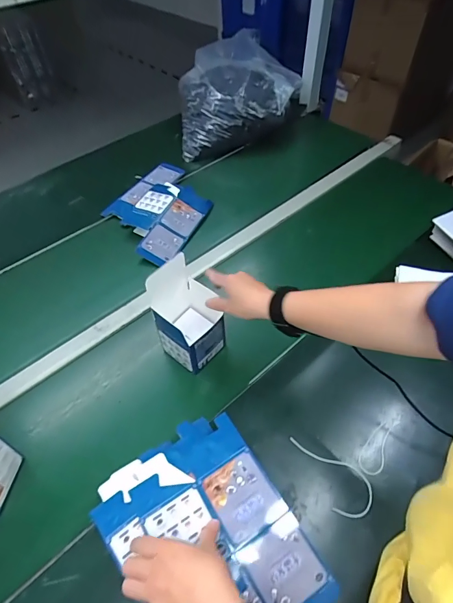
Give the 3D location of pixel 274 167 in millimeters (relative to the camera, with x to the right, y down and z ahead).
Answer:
(139, -386, 1087)

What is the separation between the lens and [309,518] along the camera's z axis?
0.496m

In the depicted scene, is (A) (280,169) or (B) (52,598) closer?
(B) (52,598)

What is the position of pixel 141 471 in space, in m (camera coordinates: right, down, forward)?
(-0.112, 0.223, 0.495)

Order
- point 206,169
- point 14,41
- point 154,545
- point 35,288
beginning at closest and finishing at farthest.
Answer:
point 154,545, point 35,288, point 206,169, point 14,41

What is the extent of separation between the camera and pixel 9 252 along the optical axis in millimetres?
802

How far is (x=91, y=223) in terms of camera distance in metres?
0.852

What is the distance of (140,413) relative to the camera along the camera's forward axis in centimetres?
62.8

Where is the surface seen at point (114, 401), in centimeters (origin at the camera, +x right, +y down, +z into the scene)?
(-18.5, 16.6, 62.4)

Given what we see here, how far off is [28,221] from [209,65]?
654 mm

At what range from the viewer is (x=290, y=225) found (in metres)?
0.867

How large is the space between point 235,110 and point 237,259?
0.405 metres

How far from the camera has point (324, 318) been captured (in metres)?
0.458

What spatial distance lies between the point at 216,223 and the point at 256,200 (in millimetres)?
248

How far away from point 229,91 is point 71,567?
3.255 feet

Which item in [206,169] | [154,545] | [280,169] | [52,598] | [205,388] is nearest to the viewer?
[154,545]

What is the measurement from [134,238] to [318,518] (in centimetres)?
63.9

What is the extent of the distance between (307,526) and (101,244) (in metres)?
0.647

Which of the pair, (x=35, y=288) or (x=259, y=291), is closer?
(x=259, y=291)

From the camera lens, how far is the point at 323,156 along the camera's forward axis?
1.133m

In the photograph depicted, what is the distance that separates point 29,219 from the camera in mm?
857

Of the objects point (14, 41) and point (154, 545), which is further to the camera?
point (14, 41)

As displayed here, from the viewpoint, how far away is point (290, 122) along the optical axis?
1045 mm
